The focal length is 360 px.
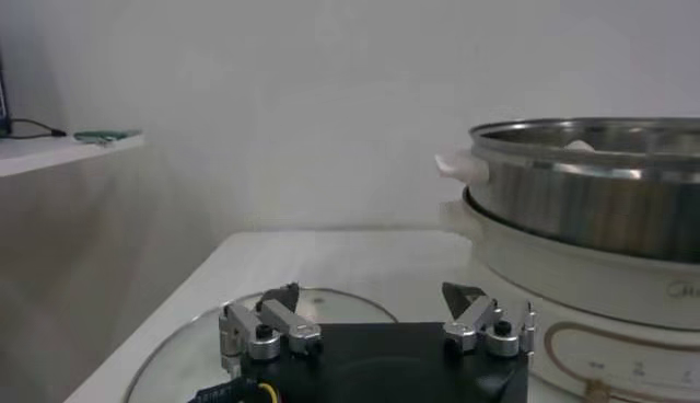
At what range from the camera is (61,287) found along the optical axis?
81.5 centimetres

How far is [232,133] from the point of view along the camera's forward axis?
0.683 m

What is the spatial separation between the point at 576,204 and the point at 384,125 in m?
0.436

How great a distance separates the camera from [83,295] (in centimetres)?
81.8

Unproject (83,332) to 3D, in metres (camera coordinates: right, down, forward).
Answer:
(-0.647, 0.305, 0.853)

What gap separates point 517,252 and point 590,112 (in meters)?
0.463

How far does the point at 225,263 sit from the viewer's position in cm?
60.6

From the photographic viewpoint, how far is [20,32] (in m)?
0.651

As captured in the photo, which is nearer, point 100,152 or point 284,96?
point 100,152

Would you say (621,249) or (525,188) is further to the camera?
(525,188)

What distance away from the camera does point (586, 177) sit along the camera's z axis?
0.831 feet

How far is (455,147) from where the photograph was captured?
2.173ft

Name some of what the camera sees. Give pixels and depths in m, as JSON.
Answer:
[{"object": "steamer", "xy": [580, 207], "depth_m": 0.262}]

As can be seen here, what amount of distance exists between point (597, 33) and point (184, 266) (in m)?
0.897

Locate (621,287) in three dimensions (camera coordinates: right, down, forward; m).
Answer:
(0.197, 0.060, 0.261)

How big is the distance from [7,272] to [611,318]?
112.6cm

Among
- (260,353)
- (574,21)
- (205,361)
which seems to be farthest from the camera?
(574,21)

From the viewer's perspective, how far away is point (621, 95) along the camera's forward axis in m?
0.615
